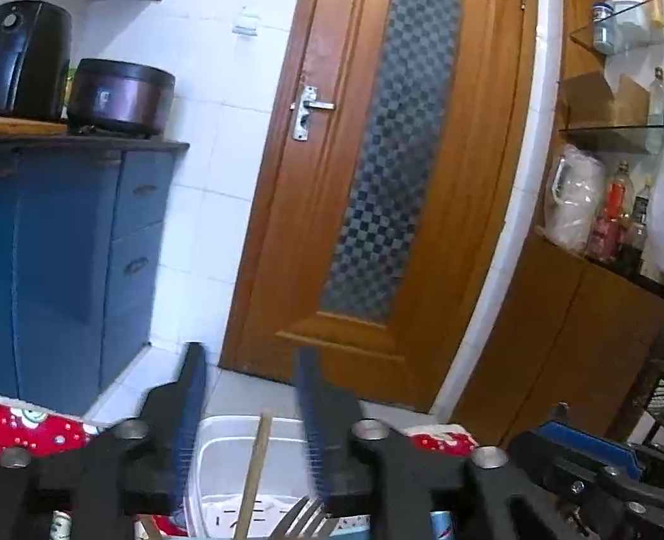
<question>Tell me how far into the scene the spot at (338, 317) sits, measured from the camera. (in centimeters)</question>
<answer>The depth is 137.0 cm.</answer>
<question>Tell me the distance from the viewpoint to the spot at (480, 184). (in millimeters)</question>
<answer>Looks like 1273 mm.</answer>
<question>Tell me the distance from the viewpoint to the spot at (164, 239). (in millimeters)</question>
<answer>Approximately 1282 mm.</answer>
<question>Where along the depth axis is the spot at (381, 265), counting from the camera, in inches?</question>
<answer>Roughly 52.6 in from the viewpoint.</answer>
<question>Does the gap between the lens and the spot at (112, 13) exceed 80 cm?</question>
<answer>yes</answer>
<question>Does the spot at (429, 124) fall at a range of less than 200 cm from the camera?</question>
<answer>yes</answer>
